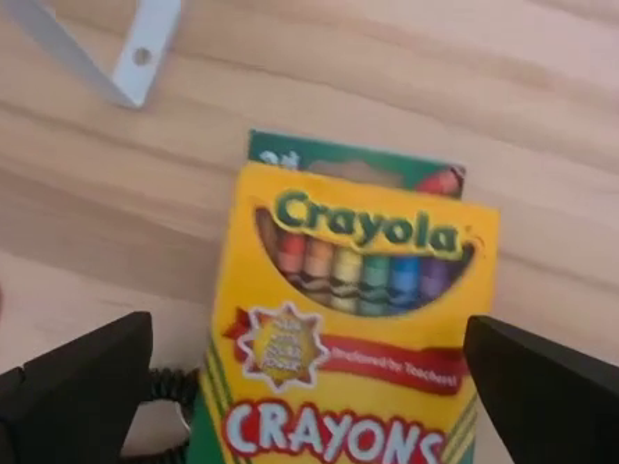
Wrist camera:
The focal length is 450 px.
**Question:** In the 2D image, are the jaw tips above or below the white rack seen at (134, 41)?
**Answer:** below

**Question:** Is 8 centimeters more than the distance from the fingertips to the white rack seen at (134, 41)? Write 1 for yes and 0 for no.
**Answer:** 0

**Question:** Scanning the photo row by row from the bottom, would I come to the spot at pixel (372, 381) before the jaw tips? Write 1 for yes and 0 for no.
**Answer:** 1

